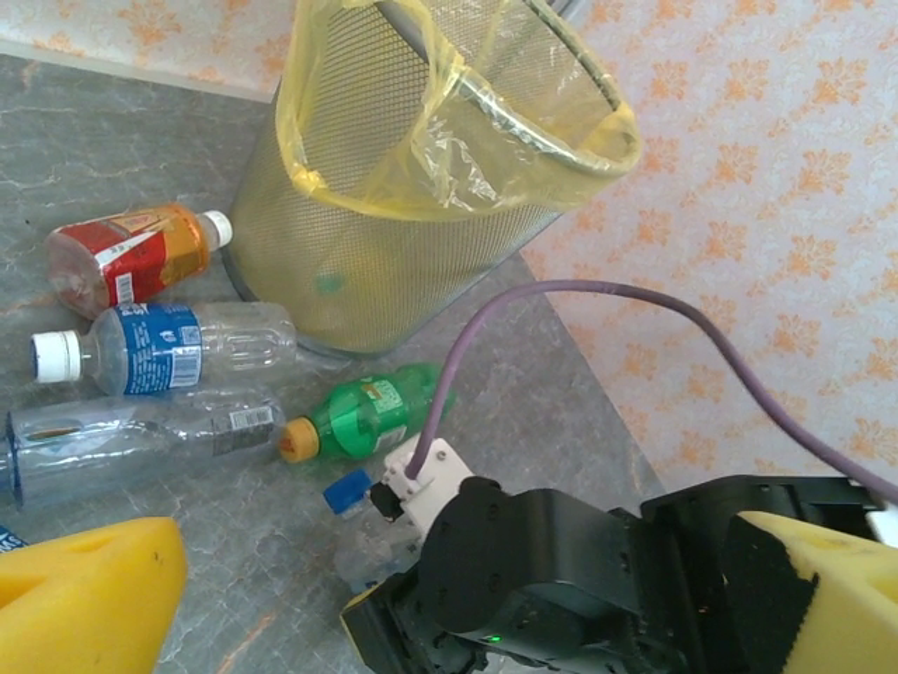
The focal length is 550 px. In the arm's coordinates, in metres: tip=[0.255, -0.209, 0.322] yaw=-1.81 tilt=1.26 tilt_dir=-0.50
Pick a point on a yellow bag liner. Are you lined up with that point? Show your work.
Yellow bag liner: pixel (315, 141)
Where the gripper would land if lowered vertically: below the picture
Offset right in the picture ~ -0.014 m
Offset up in the picture ~ 0.293 m
Picture right, in the arm's axes = (cos(yaw), sin(yaw)) = (cos(-1.81), sin(-1.81)) = (-0.237, -0.972)
Picture up, in the arm's axes = (-sin(yaw), cos(yaw)) = (0.972, -0.237)
Move = offset right * picture right + offset up * picture up = -0.014 * (-0.237, -0.972) + 0.293 * (0.972, -0.237) = (0.288, -0.056) m
Target = tip + move = (0.255, -0.209) + (0.288, -0.056) = (0.543, -0.265) m
Length of the move = sqrt(0.288**2 + (-0.056)**2) = 0.293 m
Lined up (within 0.02 m)? 0.293 >= 0.02, so no
